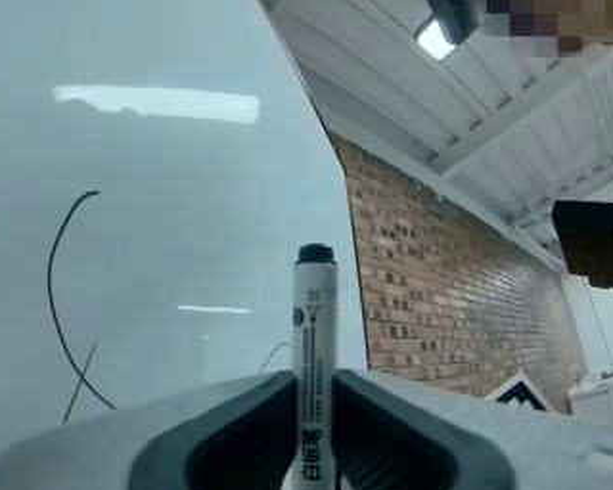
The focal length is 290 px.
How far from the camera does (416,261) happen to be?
1605mm

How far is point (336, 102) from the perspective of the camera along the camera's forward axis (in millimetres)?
1885

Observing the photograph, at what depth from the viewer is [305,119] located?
0.493m

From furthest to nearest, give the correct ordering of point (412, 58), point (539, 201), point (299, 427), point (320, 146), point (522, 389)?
point (539, 201) → point (412, 58) → point (320, 146) → point (522, 389) → point (299, 427)

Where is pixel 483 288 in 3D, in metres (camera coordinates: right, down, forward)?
(1.385, 0.345, 2.031)

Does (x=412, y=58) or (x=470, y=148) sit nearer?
(x=412, y=58)

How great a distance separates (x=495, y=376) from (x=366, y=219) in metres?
1.432

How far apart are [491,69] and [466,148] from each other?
0.718 metres

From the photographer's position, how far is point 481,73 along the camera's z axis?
1661mm

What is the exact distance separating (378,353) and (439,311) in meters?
0.608

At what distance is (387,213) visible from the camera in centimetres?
163.3

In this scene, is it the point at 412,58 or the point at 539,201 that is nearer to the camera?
the point at 412,58

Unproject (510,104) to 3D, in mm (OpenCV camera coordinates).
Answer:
(1615, -1121, 1855)

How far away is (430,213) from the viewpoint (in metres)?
1.974

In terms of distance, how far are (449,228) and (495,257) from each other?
2.722ft

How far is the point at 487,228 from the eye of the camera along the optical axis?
2.665 meters

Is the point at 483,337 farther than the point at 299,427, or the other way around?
the point at 483,337

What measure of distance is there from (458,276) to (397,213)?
0.671 m

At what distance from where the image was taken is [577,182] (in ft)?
8.762

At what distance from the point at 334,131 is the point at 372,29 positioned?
2.148 feet

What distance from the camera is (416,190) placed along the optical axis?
1999 mm

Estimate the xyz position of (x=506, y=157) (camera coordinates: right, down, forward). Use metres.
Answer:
(1.922, -0.838, 2.366)

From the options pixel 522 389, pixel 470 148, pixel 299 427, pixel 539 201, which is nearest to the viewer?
pixel 299 427
